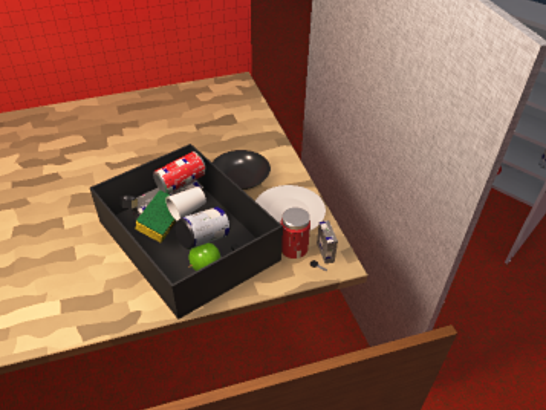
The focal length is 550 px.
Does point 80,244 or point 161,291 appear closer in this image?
point 161,291

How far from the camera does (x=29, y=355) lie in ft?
3.712

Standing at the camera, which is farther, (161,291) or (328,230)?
(328,230)

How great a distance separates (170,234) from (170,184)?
136 mm

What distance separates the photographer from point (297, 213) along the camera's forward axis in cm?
130.6

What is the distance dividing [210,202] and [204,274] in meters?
0.357

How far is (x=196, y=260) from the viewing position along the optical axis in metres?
1.259

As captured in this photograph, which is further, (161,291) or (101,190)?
(101,190)

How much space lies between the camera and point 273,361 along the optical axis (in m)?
1.985

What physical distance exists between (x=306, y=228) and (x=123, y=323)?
1.566 ft

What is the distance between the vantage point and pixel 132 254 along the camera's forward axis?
129.8cm

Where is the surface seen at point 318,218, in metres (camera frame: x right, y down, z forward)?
(0.119, 0.036, 1.446)

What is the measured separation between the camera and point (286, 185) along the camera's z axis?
1537 millimetres

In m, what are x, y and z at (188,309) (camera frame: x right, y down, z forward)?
(-0.192, 0.238, 1.215)

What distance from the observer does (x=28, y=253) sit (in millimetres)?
1352

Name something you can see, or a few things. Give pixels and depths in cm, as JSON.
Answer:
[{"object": "box", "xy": [326, 242], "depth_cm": 130.2}, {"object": "can", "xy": [179, 173], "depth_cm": 137.0}, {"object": "jar", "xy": [295, 233], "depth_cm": 128.7}, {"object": "cup", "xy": [185, 202], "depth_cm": 129.6}]

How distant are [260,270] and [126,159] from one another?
23.53 inches

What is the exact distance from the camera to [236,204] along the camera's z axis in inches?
55.67
